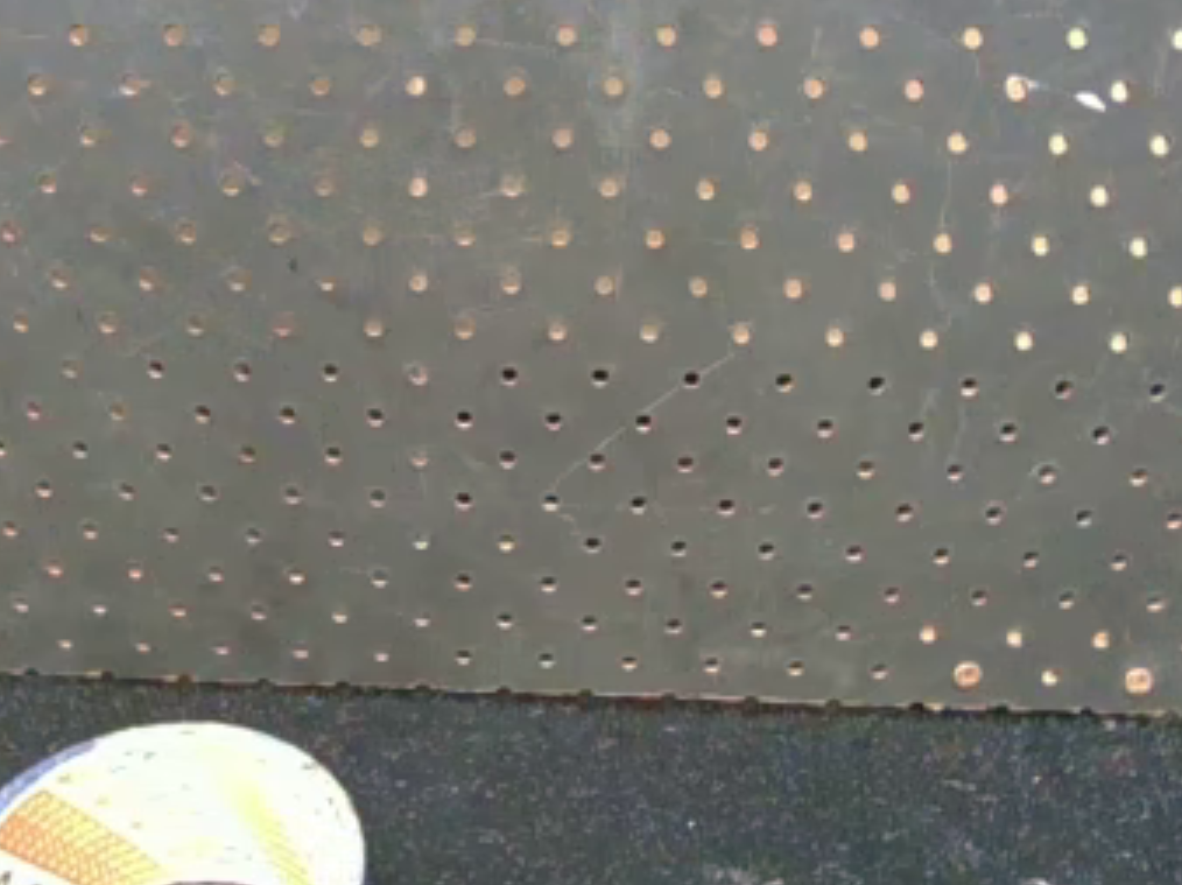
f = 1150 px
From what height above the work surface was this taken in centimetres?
22.9 cm.
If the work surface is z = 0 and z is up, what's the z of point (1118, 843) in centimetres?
0.0 cm.
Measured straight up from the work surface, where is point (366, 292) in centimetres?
12.5 cm.
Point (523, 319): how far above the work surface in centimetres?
11.8 cm.
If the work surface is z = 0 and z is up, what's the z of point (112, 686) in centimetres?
0.0 cm.
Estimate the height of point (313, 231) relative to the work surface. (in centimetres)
14.1 cm.
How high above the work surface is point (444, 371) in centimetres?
10.3 cm.
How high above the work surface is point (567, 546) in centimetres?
5.1 cm.
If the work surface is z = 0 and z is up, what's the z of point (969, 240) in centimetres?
14.2 cm.
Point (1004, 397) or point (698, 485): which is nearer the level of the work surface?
Point (698, 485).
